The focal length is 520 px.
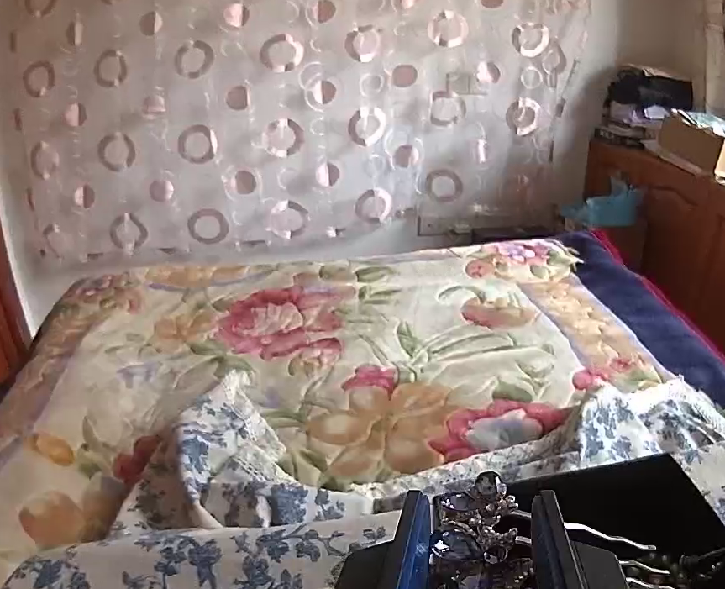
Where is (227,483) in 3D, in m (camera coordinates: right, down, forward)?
(-0.180, 0.229, 0.612)

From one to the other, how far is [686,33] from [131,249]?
243.7 cm

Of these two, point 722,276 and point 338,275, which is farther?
point 722,276

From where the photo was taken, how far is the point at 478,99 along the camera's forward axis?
6.260ft

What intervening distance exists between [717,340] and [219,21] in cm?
205.8

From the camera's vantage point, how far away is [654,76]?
5.681 ft

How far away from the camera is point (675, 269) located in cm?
159.4

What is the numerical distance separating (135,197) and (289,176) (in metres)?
0.612

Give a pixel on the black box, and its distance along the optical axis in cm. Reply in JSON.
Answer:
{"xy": [639, 491], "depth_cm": 21.9}

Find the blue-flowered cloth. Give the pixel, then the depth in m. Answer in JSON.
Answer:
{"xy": [165, 588], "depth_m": 0.234}

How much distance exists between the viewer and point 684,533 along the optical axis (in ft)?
0.643

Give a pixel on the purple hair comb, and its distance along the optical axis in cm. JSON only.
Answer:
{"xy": [475, 563], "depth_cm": 11.9}

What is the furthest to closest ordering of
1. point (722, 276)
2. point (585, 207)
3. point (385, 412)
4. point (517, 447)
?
point (585, 207) > point (722, 276) > point (385, 412) > point (517, 447)

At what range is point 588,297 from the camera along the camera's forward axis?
1.139 metres

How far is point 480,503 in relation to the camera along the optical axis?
0.132 meters

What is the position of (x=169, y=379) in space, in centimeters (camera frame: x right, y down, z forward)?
(-37.0, 14.4, 92.2)

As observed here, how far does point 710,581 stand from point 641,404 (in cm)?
63.2

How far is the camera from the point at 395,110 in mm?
1903

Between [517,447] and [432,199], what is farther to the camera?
[432,199]

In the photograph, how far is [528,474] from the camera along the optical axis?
537 millimetres
